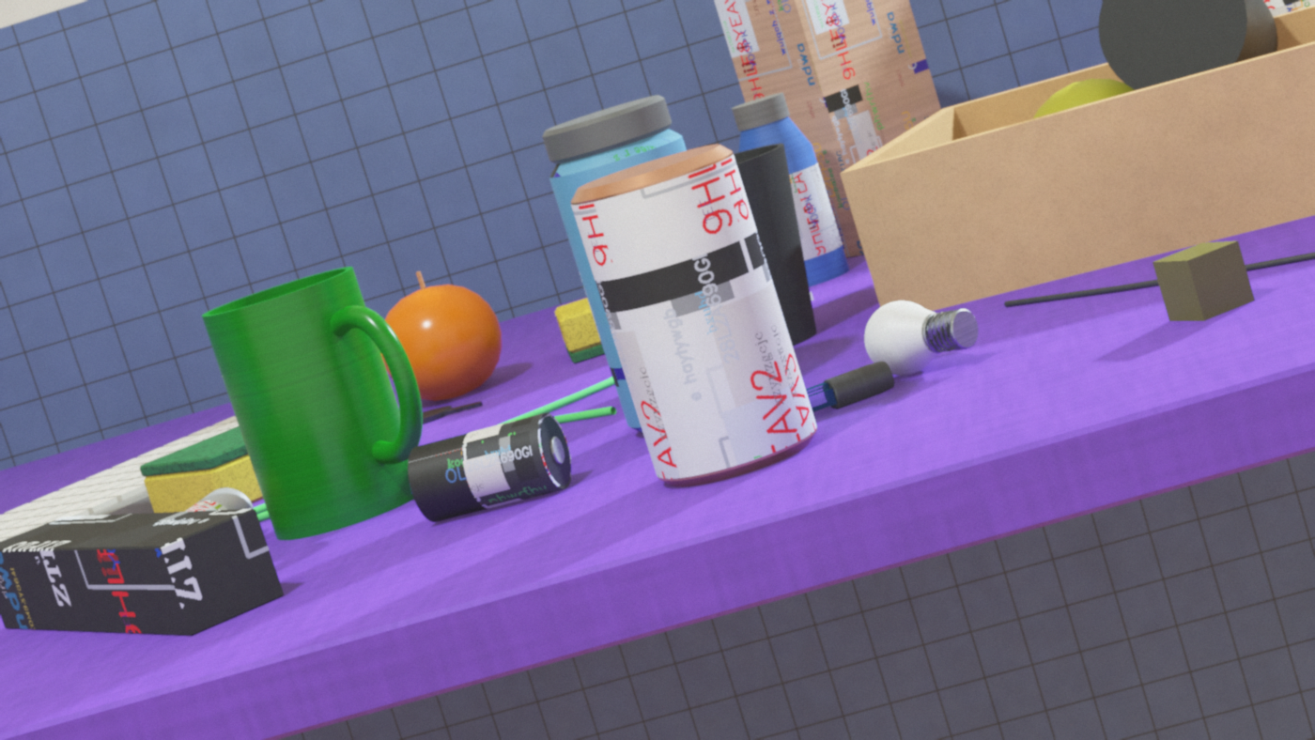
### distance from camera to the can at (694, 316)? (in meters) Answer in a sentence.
The distance between the lens and the can at (694, 316) is 1.09 metres.

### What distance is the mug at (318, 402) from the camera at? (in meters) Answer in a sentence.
The camera depth at the mug at (318, 402) is 1.26 metres.

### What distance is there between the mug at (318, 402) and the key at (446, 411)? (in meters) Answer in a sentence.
The 3D distance between the mug at (318, 402) and the key at (446, 411) comes to 0.27 metres.

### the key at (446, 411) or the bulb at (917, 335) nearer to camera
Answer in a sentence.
Between the key at (446, 411) and the bulb at (917, 335), the one closer to the camera is the bulb.

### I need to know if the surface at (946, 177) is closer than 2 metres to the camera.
Yes

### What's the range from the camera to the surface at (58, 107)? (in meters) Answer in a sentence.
The camera is separated from the surface at (58, 107) by 1.90 metres.

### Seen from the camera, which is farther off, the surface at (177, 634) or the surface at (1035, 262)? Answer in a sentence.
As for the surface at (177, 634) and the surface at (1035, 262), the farther away is the surface at (1035, 262).

